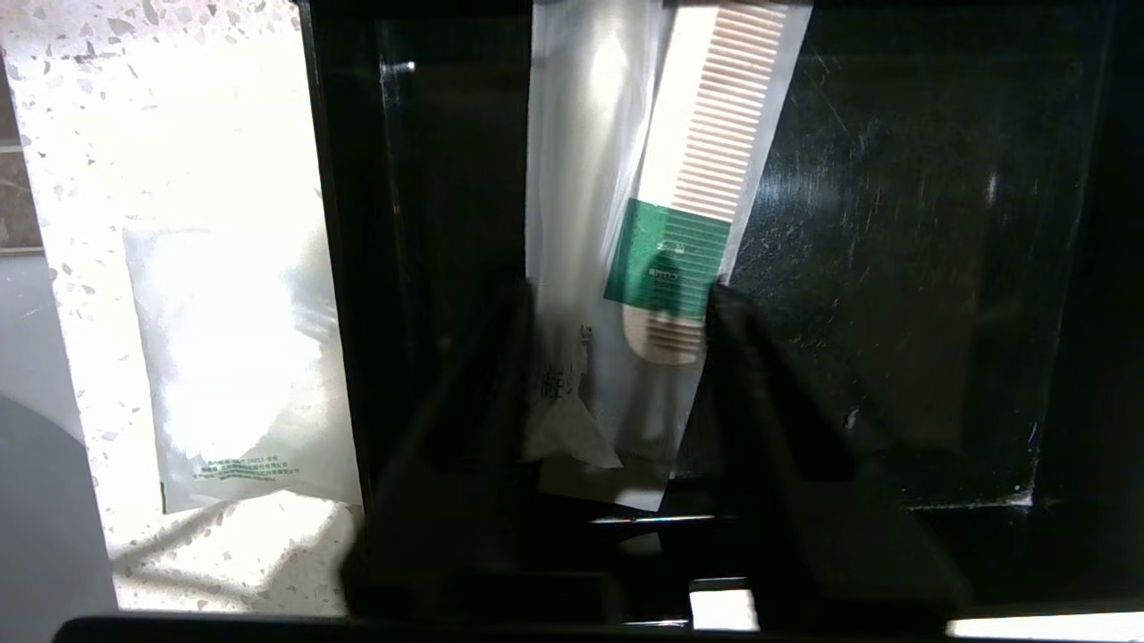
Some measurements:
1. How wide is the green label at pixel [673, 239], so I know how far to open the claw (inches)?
1.1 in
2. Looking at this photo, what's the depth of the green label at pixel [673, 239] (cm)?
15.8 cm
